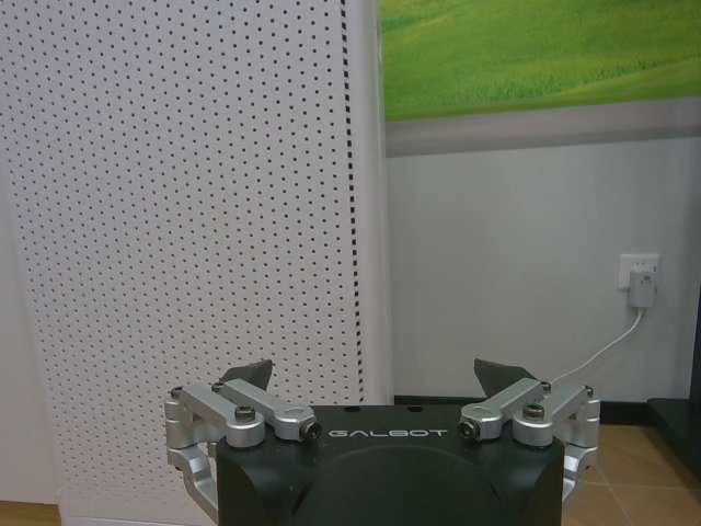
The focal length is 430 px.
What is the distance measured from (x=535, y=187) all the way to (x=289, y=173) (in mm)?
689

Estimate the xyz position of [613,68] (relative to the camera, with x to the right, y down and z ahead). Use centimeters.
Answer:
(57.3, -44.3, 93.6)

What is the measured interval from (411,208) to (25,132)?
768 millimetres

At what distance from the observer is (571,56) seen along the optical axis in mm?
945

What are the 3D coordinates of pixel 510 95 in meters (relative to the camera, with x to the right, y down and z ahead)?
(0.363, -0.400, 0.982)

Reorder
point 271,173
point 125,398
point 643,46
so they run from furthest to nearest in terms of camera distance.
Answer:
point 643,46 → point 125,398 → point 271,173

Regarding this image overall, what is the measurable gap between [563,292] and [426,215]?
1.252 feet

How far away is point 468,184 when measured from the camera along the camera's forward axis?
1.036 m

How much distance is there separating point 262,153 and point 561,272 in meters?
0.802

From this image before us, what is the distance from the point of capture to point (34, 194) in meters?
0.616

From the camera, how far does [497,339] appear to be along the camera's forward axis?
109.6 centimetres

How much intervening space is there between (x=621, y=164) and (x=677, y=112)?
149 millimetres

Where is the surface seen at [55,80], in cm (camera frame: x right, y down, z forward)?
(-40.4, -25.8, 57.9)

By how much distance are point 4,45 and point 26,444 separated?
649 millimetres

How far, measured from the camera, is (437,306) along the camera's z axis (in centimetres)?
110.8

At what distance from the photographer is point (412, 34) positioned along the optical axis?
0.991 meters

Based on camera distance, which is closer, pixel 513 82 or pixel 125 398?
pixel 125 398

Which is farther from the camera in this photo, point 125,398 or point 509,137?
point 509,137

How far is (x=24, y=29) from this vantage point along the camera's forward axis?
572 mm

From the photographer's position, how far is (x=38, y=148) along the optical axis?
1.973 ft

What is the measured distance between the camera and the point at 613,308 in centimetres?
103.3

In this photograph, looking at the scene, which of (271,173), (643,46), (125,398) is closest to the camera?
(271,173)
